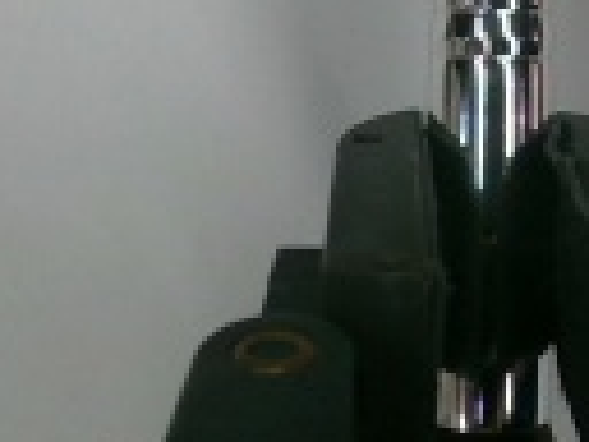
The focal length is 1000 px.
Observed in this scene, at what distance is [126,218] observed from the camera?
0.147 m

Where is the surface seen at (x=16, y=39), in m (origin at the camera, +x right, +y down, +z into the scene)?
(-0.039, -0.026, 0.146)

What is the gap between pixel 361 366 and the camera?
74 millimetres

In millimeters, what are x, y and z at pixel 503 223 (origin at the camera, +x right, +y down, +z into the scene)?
(19, 0, 89)

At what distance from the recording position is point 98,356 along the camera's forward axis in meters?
0.149

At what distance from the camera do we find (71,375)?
149mm

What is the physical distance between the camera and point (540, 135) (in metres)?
0.089

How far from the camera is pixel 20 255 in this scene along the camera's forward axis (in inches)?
5.83

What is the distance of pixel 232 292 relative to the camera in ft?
0.484

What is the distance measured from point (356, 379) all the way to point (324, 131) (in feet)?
0.248

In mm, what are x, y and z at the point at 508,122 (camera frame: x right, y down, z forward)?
(19, -9, 85)

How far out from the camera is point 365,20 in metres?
0.143

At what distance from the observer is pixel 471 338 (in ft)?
0.296

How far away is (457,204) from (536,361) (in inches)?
0.65

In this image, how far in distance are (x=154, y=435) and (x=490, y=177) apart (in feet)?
0.262

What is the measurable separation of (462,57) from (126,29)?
0.242ft
